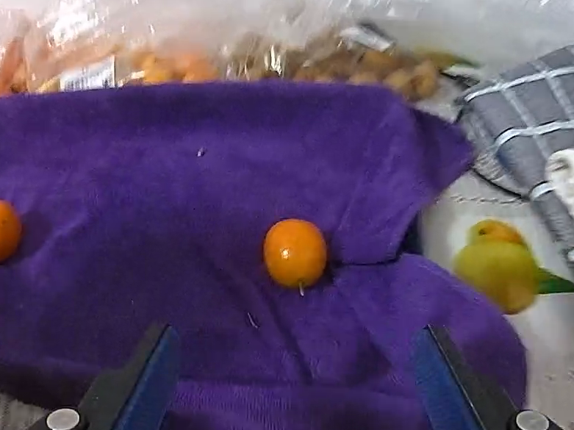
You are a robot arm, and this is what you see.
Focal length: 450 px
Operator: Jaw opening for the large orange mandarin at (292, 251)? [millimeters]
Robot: around 30 mm
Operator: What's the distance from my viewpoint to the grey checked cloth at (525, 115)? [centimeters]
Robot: around 25.7 cm
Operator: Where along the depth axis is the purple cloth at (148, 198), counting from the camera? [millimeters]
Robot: around 268 mm
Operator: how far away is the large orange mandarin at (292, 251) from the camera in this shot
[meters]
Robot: around 0.208 m
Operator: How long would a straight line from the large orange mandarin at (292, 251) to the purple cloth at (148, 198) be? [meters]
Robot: around 0.110 m
